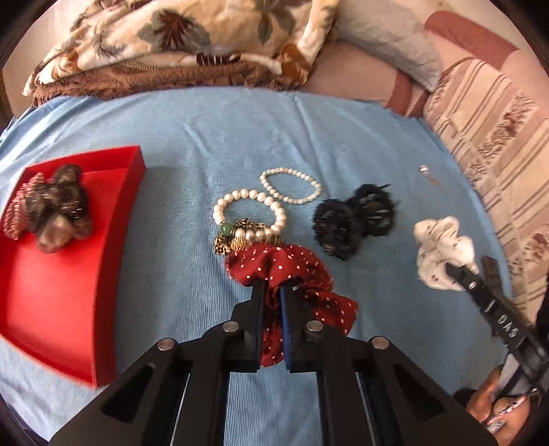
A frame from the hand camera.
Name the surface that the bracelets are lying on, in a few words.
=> a bed with a blue sheet
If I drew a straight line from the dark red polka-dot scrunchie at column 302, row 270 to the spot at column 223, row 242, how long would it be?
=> 96 mm.
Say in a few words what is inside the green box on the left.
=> the box is red; it holds scrunchies
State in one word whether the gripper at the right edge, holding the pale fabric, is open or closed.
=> closed
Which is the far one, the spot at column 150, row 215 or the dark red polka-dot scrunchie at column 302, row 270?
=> The spot at column 150, row 215.
